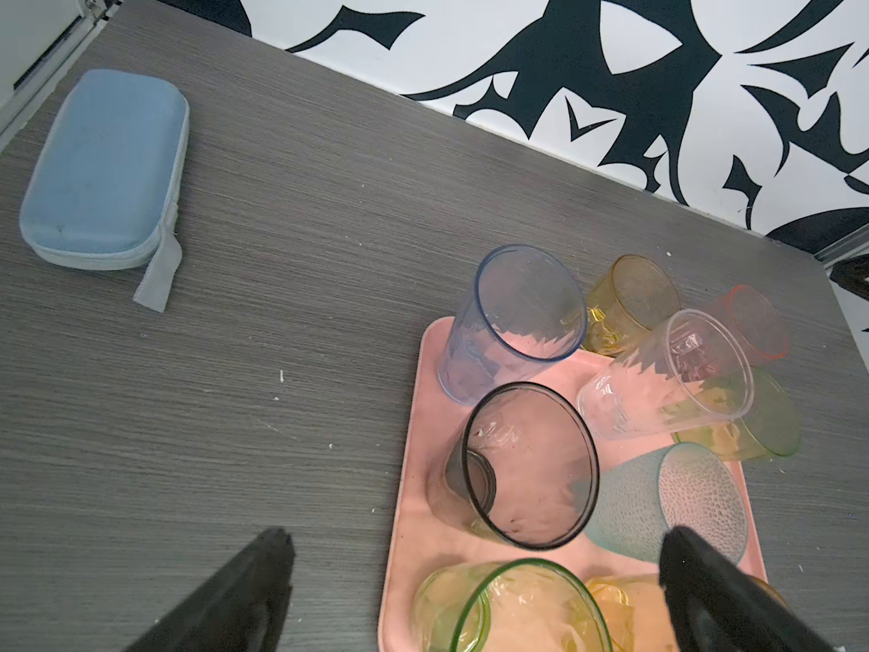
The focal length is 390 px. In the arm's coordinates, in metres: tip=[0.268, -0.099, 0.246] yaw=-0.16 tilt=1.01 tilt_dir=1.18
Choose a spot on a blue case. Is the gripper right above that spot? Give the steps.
Blue case: at (97, 219)
Where the gripper would land: (361, 559)
Gap right in the image: about -0.218 m
Gap up in the image: about 0.203 m
Image right, in the arm's axes = (cos(yaw), sin(yaw)) = (cos(-0.16), sin(-0.16)) = (0.987, -0.159)
Image up, in the arm's axes = (-sin(yaw), cos(yaw)) = (0.159, 0.987)
Move = gap right * image right + gap up * image up = -0.218 * (0.987, -0.159) + 0.203 * (0.159, 0.987) = (-0.183, 0.235) m
Goal = tip + move = (0.268, -0.099) + (-0.183, 0.235) = (0.085, 0.136) m
Length of the move = sqrt((-0.183)^2 + 0.235^2) = 0.298 m
Lined up (within 0.02 m)? 0.298 >= 0.02, so no
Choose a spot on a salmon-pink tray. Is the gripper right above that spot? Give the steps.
Salmon-pink tray: at (431, 546)
Where the gripper would land: (361, 559)
Gap right in the image: about 0.052 m
Gap up in the image: about 0.008 m
Image right, in the arm's axes = (cos(yaw), sin(yaw)) = (cos(-0.16), sin(-0.16)) = (0.987, -0.159)
Image up, in the arm's axes = (-sin(yaw), cos(yaw)) = (0.159, 0.987)
Move = gap right * image right + gap up * image up = 0.052 * (0.987, -0.159) + 0.008 * (0.159, 0.987) = (0.053, 0.000) m
Goal = tip + move = (0.268, -0.099) + (0.053, 0.000) = (0.321, -0.099) m
Length of the move = sqrt(0.053^2 + 0.000^2) = 0.053 m
Lined up (within 0.02 m)? 0.053 >= 0.02, so no
